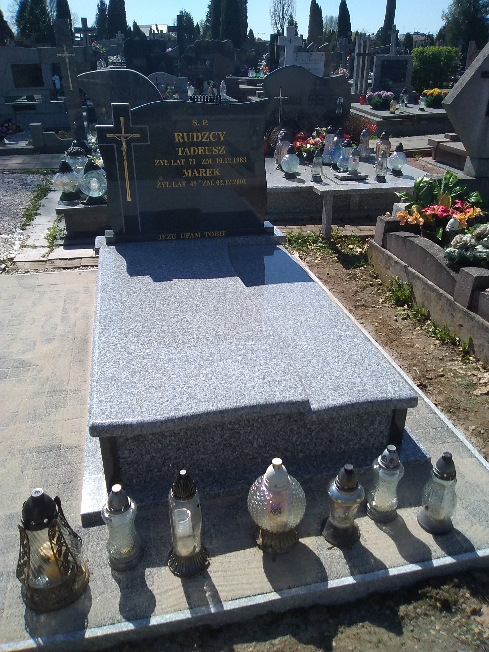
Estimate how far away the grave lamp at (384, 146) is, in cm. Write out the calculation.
Edges: (386, 130), (386, 157)
Actual size ≈ 27.1 cm
Apparent size = 157 − 130 = 27 px
Focal length ≈ 530 px
Depth = focal length × actual size ÷ apparent size = 530 × 27.1 ÷ 27 = 532.0 cm
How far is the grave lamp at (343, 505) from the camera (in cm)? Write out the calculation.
Edges: (350, 464), (339, 547)
Actual size ≈ 27.0 cm
Apparent size = √((350 − 339)² + (547 − 464)²) = 84 px
Depth = focal length × actual size ÷ apparent size = 530 × 27.0 ÷ 84 = 170.4 cm
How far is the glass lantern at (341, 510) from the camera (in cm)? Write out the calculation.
Edges: (348, 463), (339, 547)
Actual size ≈ 27.1 cm
Apparent size = √((348 − 339)² + (547 − 463)²) = 84 px
Depth = focal length × actual size ÷ apparent size = 530 × 27.1 ÷ 84 = 171.0 cm
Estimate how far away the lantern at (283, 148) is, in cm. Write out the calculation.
Edges: (285, 130), (279, 166)
Actual size ≈ 37.0 cm
Apparent size = √((285 − 279)² + (166 − 130)²) = 36 px
Depth = focal length × actual size ÷ apparent size = 530 × 37.0 ÷ 36 = 544.7 cm
